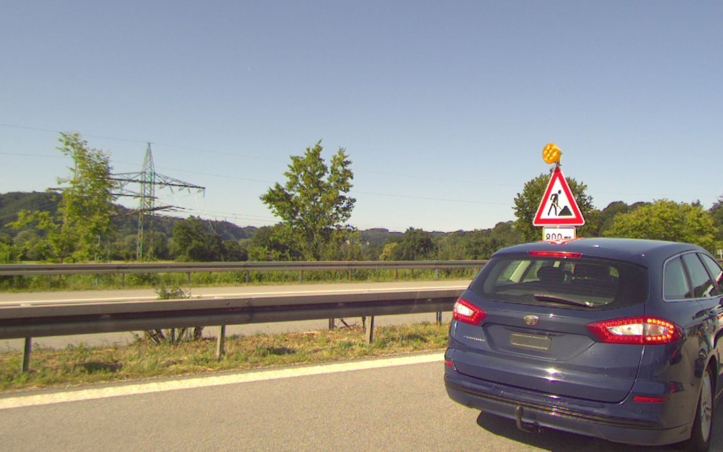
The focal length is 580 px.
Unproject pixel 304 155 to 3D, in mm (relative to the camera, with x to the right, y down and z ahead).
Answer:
(-2838, -3401, 28944)

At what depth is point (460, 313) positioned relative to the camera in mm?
4184

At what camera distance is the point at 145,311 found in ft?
20.1

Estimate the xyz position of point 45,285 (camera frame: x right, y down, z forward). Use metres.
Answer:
(-9.24, 1.67, 17.20)

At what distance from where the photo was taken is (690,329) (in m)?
3.78

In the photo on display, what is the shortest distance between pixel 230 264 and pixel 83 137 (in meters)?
8.15

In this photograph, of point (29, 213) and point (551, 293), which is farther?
point (29, 213)

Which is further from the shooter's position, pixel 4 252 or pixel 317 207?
pixel 317 207

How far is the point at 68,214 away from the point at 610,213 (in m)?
40.9

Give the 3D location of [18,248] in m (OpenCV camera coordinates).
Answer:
(-12.42, 0.78, 21.38)

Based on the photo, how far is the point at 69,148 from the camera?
22641mm

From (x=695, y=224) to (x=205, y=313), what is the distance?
46.5m

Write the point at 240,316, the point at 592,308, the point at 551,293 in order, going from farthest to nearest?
the point at 240,316 > the point at 551,293 > the point at 592,308

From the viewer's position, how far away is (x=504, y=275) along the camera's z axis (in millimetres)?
5146

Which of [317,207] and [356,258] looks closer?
[356,258]

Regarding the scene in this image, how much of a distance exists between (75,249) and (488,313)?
23.0 meters

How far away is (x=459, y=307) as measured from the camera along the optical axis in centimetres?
433

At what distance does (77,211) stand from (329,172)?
11022 millimetres

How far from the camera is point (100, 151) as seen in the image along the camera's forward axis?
75.1 feet

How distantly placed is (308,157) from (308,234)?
3.63m

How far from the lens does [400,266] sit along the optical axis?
26225 mm

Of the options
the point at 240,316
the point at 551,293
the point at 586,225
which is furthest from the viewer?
the point at 586,225

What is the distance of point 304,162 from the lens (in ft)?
92.6
